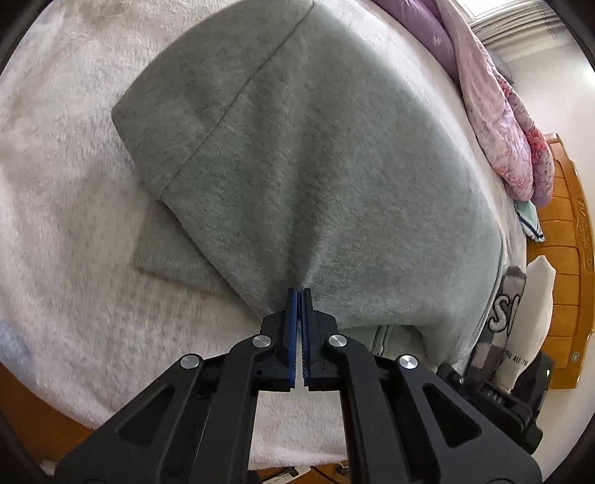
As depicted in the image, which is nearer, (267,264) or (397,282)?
(267,264)

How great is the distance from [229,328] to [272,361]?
62mm

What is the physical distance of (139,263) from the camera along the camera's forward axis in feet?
0.324

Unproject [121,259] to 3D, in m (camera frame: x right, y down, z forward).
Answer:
(-0.093, 0.011, 0.094)

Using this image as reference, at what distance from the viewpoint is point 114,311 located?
0.289 ft

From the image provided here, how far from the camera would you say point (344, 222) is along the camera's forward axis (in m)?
0.118

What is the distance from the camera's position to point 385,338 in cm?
18.1

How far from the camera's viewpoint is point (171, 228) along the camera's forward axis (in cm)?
11.0

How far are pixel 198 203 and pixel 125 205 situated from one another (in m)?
0.045

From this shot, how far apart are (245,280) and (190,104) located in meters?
0.096

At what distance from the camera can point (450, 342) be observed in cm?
19.1

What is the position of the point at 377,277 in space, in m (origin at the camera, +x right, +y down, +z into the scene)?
(0.049, 0.023, 0.134)

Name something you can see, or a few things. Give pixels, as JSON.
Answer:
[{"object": "wooden headboard", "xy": [561, 261]}, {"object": "purple quilt", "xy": [494, 93]}, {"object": "white fleecy bed", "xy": [67, 209]}]

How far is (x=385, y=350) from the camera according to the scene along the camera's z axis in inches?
7.16

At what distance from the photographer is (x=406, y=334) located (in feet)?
0.655

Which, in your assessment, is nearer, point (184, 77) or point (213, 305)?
point (184, 77)

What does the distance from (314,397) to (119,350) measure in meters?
0.136

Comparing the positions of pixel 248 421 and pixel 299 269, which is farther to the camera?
pixel 299 269
